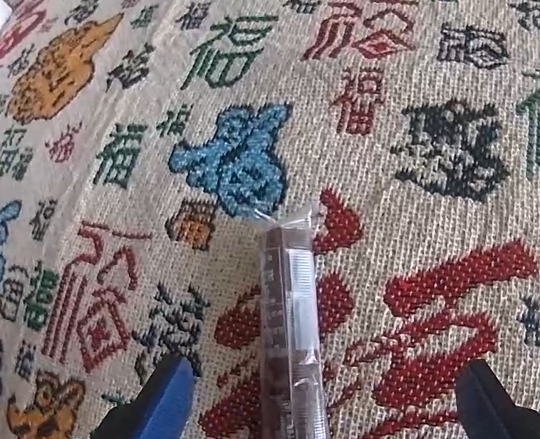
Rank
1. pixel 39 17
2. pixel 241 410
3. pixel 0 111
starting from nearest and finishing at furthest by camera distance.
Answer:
pixel 241 410, pixel 0 111, pixel 39 17

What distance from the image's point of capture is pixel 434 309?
0.144 m

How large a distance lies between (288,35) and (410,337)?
16.1 cm

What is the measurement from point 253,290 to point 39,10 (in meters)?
0.352

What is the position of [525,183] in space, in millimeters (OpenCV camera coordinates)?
(99, -15, 151)

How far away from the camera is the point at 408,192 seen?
164 mm

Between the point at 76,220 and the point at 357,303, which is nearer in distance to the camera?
the point at 357,303

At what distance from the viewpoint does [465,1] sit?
0.193 meters

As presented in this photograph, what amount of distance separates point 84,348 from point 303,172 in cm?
12.4

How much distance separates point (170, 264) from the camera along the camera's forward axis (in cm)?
18.3

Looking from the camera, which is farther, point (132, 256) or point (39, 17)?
point (39, 17)

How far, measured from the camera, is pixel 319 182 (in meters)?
0.177

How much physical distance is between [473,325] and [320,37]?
15.5 cm

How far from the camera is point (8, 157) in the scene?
0.259 meters

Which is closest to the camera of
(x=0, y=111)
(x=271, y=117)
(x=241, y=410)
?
(x=241, y=410)

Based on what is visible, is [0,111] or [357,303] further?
[0,111]

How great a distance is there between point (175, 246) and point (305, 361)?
0.079 m

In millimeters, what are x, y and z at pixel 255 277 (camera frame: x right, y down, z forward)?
(-6, 22, 170)

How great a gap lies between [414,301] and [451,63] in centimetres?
10.8

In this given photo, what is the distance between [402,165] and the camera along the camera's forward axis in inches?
6.68

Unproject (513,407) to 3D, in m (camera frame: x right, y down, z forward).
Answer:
(0.052, 0.041, 0.079)

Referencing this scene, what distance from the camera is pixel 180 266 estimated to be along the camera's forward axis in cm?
18.1

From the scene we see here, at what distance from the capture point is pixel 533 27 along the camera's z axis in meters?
0.176
